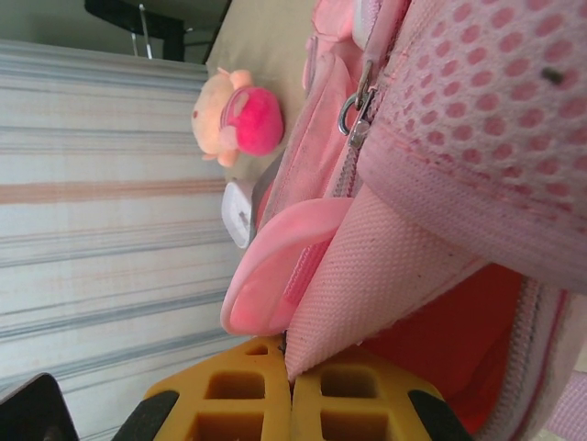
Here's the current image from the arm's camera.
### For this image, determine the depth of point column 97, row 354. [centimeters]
59.6 cm

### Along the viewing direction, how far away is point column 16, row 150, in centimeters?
60.1 cm

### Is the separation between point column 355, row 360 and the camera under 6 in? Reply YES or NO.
YES

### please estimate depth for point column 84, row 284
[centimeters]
60.9 cm

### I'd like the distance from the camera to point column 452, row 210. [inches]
2.0 in

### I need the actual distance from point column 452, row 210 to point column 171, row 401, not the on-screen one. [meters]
0.054 m

